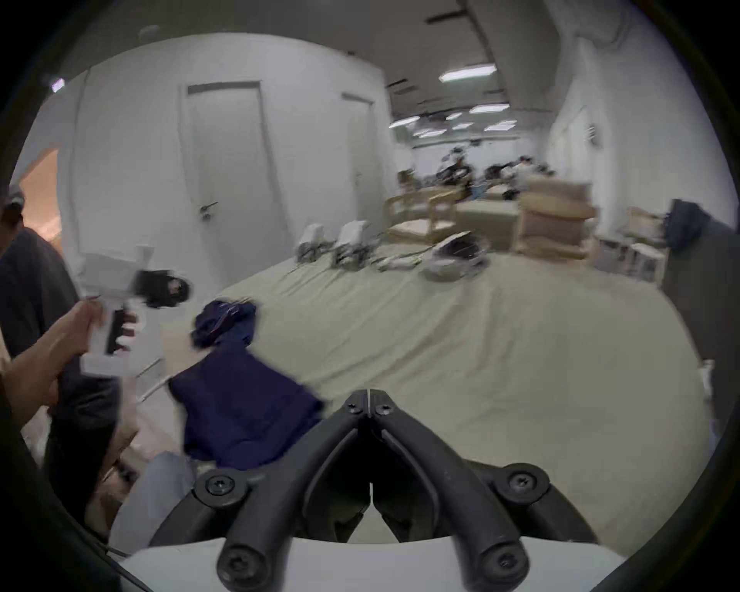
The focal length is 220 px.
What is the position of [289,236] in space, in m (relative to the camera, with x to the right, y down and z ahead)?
(-0.889, -0.668, 2.253)

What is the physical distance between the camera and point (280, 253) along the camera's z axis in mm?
2238

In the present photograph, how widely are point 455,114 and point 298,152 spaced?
648.1 centimetres

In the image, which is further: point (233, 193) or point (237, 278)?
point (237, 278)

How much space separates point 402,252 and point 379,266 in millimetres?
194

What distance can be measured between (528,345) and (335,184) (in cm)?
274.7

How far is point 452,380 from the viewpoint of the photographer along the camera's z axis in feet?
1.134

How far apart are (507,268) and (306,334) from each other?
712 millimetres

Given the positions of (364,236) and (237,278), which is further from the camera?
(237,278)

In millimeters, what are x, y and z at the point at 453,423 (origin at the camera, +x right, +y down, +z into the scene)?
(124, 188, 276)

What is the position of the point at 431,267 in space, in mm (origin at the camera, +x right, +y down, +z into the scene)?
(202, -95, 697)

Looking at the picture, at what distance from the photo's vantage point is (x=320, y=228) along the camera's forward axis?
1178 millimetres

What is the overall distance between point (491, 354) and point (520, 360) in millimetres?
62

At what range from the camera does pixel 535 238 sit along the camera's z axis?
3.429 feet

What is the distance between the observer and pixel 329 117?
2.139 metres

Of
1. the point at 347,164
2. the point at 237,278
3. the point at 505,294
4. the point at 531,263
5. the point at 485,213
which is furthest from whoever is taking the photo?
the point at 347,164

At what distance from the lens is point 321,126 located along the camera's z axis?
6.888ft

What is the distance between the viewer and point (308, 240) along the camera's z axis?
45.02 inches

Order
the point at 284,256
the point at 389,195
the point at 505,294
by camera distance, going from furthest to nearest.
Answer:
1. the point at 389,195
2. the point at 284,256
3. the point at 505,294

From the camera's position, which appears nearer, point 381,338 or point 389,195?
point 381,338

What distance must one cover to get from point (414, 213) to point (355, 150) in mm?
1562

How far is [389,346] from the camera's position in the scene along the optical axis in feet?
1.478

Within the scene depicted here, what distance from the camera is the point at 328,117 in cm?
213.0
